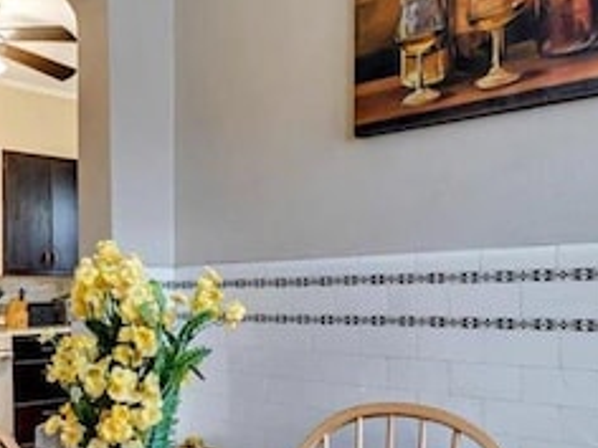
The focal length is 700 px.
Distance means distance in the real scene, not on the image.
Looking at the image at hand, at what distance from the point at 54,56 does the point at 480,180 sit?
332 cm

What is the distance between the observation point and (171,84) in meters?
2.35

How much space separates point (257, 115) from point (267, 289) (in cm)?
52

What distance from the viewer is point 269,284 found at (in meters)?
2.08

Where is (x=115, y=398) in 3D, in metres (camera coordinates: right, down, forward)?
(-0.22, 0.21, 0.80)

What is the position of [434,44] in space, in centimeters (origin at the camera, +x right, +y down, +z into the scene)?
(29, -42, 183)

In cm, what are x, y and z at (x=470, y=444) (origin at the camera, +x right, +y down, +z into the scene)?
(37, 51, 169)

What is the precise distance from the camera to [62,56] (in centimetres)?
434

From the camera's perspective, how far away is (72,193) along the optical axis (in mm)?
4906

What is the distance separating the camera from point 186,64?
2.33 meters

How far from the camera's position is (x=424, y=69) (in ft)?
6.02

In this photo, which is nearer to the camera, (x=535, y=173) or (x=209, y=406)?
(x=535, y=173)

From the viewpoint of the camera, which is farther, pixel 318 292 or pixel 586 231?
pixel 318 292

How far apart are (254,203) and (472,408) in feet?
2.74

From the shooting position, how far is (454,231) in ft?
5.84

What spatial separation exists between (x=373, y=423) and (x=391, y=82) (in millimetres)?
869

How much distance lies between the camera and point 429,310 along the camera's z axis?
1.79m

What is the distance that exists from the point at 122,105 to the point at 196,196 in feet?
1.21

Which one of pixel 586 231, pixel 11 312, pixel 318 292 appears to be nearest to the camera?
pixel 586 231

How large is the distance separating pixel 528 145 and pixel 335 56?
1.89 ft

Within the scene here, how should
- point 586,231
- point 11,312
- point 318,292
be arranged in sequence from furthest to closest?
point 11,312, point 318,292, point 586,231

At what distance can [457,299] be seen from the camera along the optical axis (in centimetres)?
175

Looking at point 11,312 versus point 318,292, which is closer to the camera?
point 318,292
